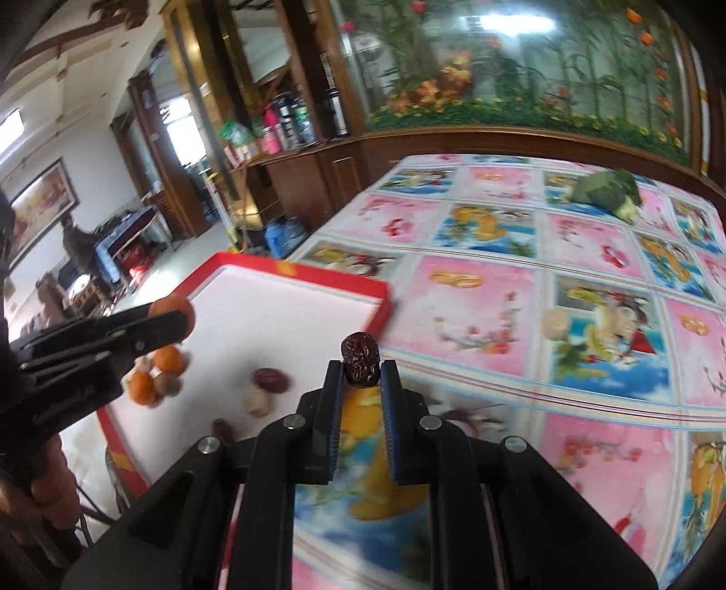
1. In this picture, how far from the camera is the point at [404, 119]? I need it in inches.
44.5
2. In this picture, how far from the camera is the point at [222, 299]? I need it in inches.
12.0
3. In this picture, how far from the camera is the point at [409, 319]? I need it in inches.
9.3
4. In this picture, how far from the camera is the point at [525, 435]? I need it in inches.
5.3
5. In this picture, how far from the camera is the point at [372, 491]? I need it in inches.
5.4
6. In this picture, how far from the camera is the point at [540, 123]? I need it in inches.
32.5
